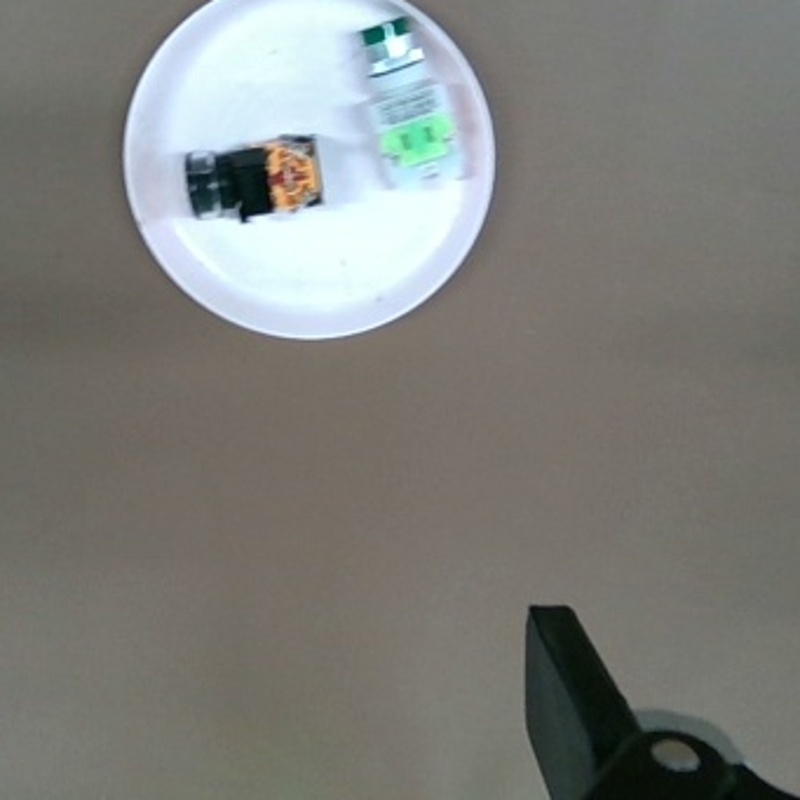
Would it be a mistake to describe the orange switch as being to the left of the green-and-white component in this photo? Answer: No
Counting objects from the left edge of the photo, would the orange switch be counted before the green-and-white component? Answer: Yes
